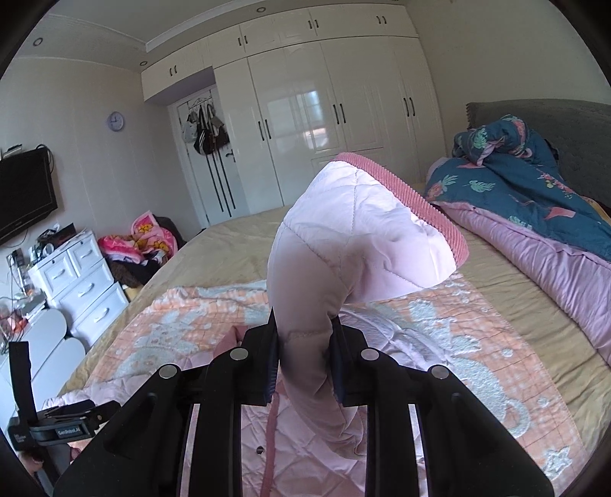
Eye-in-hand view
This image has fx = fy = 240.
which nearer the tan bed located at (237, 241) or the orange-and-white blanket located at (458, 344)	orange-and-white blanket
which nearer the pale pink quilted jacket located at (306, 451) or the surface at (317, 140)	pale pink quilted jacket located at (306, 451)
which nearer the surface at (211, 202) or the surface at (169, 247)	surface at (169, 247)
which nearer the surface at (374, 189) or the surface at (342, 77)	surface at (374, 189)
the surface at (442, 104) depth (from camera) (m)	1.94
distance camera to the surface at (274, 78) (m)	2.00
